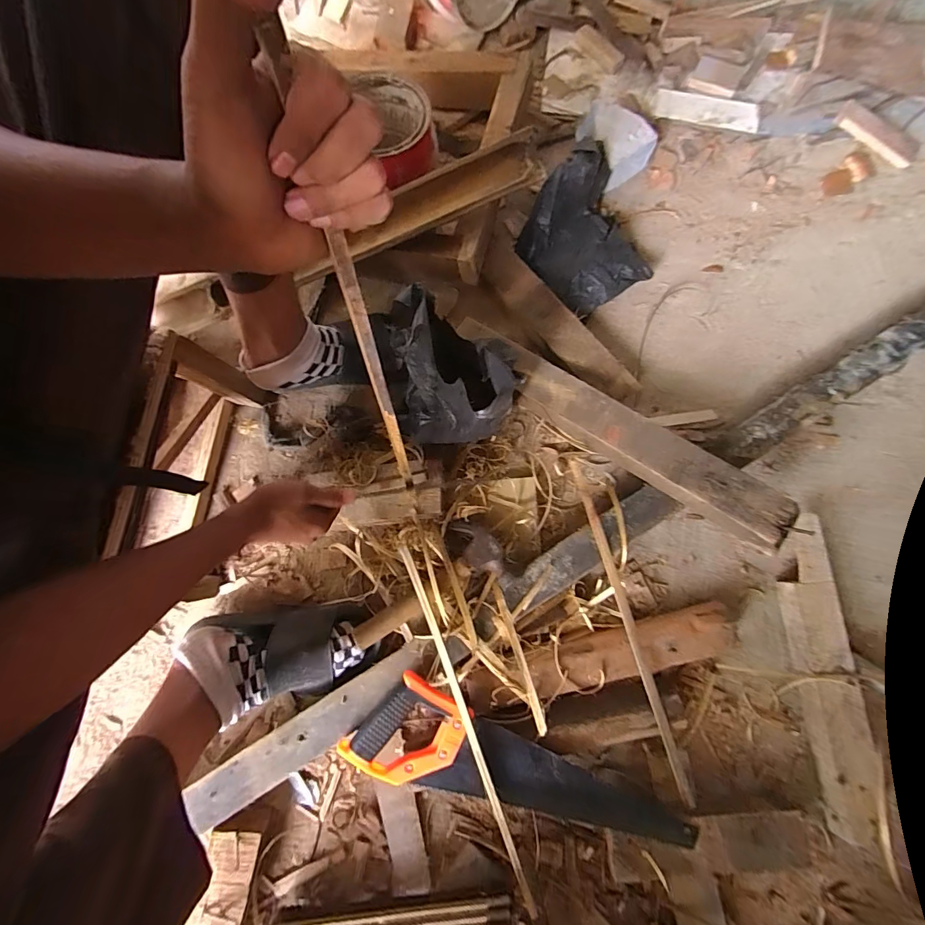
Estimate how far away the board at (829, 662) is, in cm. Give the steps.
Opposite edges: (796, 520), (875, 849)
Real size ≈ 46.0 cm
Apparent size = √((875 − 796)² + (849 − 520)²) = 338 px
Focal length ≈ 430 px
Distance from the camera = focal length × real size ÷ apparent size = 430 × 46.0 ÷ 338 = 58.5 cm
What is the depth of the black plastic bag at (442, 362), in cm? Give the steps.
Opposite edges: (419, 285), (420, 446)
Real size ≈ 20.5 cm
Apparent size = √((420 − 419)² + (446 − 285)²) = 161 px
Distance from the camera = focal length × real size ÷ apparent size = 430 × 20.5 ÷ 161 = 54.8 cm
